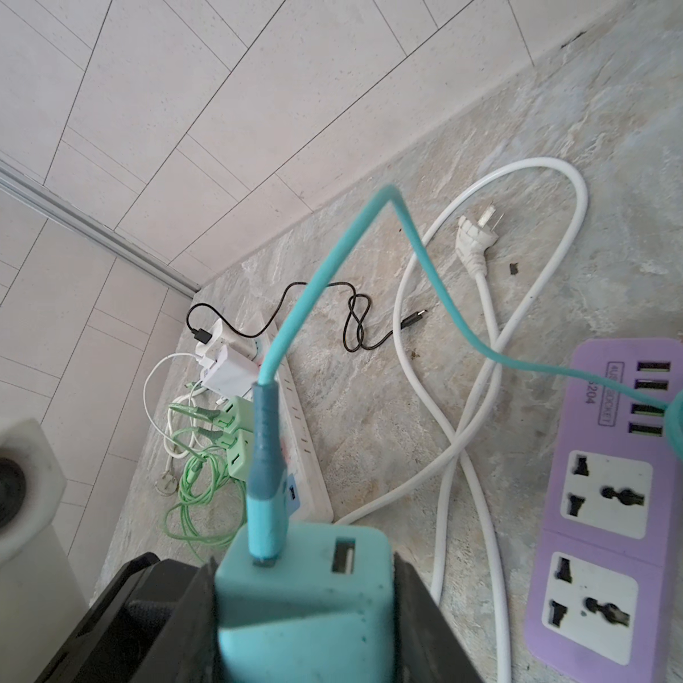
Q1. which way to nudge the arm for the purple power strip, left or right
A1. Right

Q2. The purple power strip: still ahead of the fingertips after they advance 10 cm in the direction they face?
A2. No

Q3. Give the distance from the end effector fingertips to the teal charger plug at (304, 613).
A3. 1.8 cm

